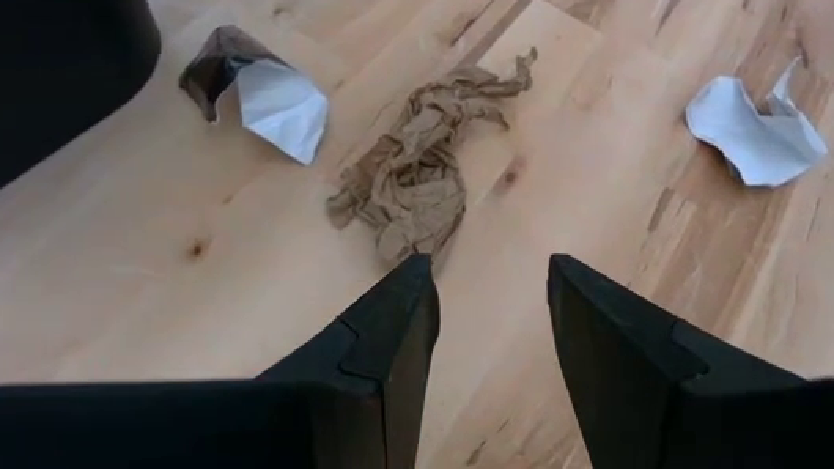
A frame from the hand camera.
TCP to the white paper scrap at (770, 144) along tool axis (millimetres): 161
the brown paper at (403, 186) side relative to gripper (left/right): left
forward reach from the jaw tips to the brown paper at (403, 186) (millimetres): 109
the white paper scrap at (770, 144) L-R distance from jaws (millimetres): right by 157
